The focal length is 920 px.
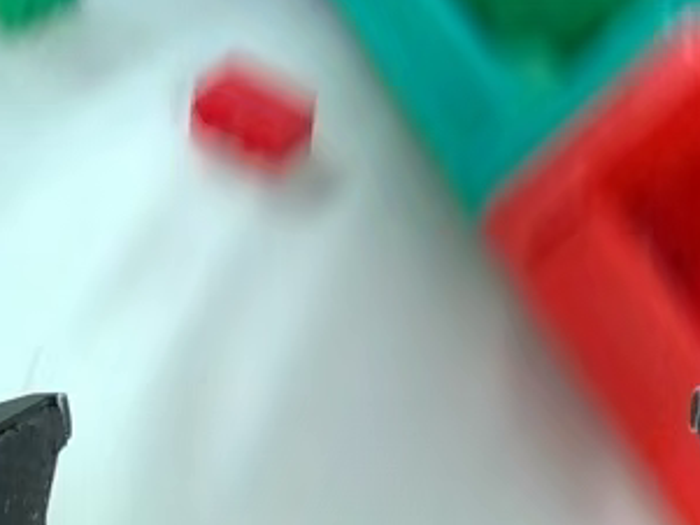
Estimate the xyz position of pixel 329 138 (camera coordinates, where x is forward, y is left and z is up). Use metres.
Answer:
(0.288, 0.006, 0.038)

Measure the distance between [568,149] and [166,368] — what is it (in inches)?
4.38

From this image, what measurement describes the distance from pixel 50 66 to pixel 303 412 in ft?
0.501

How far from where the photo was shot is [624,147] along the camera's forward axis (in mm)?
218

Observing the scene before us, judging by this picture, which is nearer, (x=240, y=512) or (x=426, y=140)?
(x=240, y=512)

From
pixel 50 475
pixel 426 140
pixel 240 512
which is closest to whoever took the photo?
pixel 50 475

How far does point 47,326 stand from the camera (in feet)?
0.770

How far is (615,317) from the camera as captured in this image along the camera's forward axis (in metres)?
0.212

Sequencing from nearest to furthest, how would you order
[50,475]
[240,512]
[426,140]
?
[50,475]
[240,512]
[426,140]

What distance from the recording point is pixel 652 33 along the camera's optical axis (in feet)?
0.700

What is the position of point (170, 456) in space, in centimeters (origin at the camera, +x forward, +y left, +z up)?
(21.3, 4.2, -4.6)

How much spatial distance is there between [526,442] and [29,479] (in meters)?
0.153

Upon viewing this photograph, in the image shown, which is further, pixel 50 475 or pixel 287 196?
pixel 287 196

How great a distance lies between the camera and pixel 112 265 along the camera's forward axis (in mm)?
250

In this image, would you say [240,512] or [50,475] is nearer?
[50,475]

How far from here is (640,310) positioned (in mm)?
207

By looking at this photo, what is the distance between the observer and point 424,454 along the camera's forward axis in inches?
8.56

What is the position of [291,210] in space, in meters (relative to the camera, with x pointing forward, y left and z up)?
(0.267, 0.017, 0.015)

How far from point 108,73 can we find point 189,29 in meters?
0.034

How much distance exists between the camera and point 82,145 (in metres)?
0.279

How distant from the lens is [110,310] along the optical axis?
0.240m

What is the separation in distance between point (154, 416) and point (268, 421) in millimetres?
27

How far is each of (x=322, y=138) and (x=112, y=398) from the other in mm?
108
